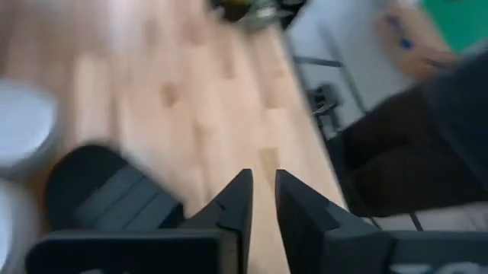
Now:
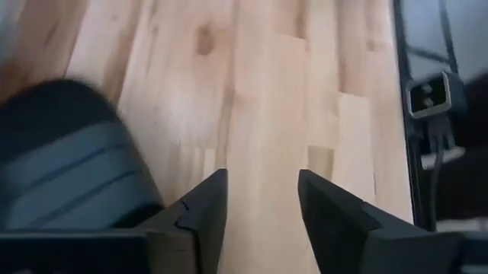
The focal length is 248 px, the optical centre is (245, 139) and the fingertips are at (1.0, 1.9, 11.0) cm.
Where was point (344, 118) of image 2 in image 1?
[273, 126]
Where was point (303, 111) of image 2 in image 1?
[247, 128]
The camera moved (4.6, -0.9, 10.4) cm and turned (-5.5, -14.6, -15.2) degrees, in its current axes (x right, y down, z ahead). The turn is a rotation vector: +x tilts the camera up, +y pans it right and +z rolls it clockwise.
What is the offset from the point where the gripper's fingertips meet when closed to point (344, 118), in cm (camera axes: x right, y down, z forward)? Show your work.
Match in image 1: (273, 126)
Lens distortion: small
Without the rotation = (273, 126) rotated by (5.5, 14.6, 15.2) degrees = (346, 118)
Disparity in x = 346 − 344 = 2 px, too small to triangulate
Estimated depth ≈ 28.2 cm
Right of the camera = (x − centre x) × depth / focal length = (344 − 245) × 28.2 / 248 = 11.3 cm
Down from the camera = (y − centre y) × depth / focal length = (118 − 139) × 28.2 / 248 = -2.4 cm
From the fingertips = (right, down, depth) − fingertips = (11.3, -2.4, 28.2) − (1.0, 1.9, 11.0) = (10.3, -4.3, 17.2) cm
Is that point where the fingertips would close? no
